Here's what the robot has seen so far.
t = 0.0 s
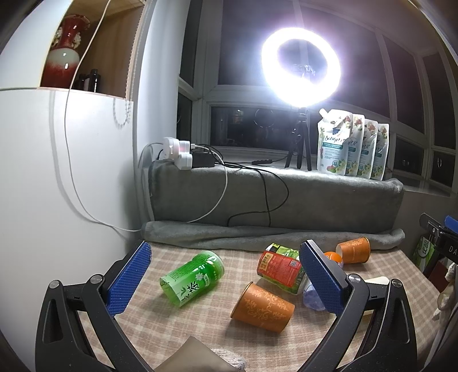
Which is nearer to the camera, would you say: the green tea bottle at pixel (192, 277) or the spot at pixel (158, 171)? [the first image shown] The green tea bottle at pixel (192, 277).
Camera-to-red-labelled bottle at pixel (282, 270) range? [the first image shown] 0.283 m.
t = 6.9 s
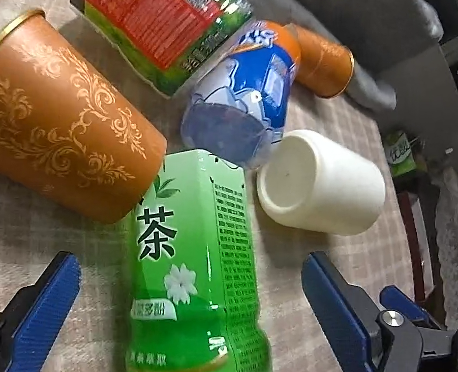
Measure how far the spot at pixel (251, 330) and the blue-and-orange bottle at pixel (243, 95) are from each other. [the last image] 0.122 m.
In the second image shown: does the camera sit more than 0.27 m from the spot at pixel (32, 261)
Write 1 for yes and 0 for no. 0
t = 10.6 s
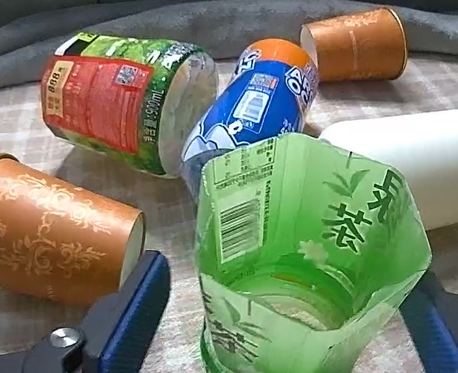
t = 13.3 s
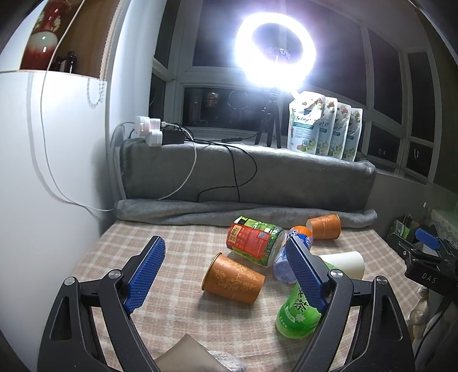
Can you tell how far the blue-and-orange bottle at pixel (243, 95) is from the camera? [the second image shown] 0.172 m.
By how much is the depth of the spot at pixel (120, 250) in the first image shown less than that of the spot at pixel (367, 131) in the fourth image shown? 0.712 m.
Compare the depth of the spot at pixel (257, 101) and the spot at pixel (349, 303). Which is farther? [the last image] The spot at pixel (257, 101).
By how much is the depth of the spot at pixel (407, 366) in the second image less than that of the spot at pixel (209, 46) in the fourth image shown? 0.851 m.
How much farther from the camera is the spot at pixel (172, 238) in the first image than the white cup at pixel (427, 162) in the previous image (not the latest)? 0.238 m.
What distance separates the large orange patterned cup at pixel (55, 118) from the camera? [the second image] 0.097 m.
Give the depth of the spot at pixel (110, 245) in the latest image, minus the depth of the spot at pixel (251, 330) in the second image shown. 0.208 m.
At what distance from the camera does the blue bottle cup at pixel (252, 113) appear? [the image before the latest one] 0.214 m.
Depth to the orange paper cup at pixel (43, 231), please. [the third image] 0.167 m.
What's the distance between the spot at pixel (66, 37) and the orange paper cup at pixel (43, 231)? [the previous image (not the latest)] 0.231 m.
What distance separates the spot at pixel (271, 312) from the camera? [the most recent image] 0.229 m.
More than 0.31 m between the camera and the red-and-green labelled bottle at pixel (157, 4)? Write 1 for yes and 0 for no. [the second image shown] 0
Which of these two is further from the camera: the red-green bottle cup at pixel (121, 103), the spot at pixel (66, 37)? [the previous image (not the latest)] The spot at pixel (66, 37).
